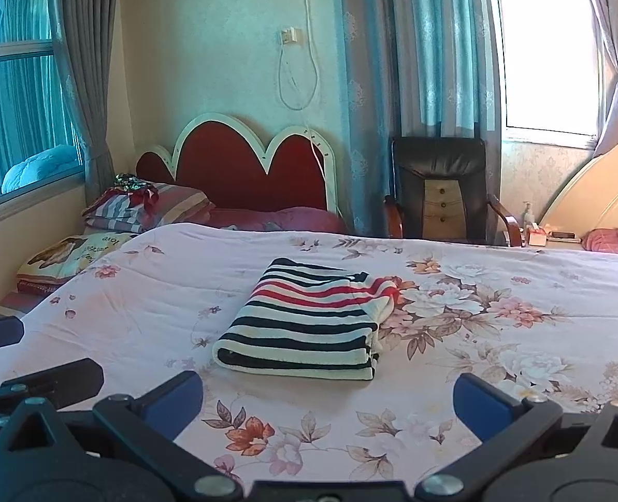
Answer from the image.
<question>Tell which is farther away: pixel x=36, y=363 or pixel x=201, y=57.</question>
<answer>pixel x=201, y=57</answer>
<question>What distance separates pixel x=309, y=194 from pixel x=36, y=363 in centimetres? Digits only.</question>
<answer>186</answer>
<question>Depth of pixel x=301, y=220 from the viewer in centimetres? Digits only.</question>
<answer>212</answer>
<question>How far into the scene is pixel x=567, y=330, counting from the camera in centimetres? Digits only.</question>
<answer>53</answer>
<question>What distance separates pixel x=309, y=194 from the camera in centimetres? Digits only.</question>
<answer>226</answer>
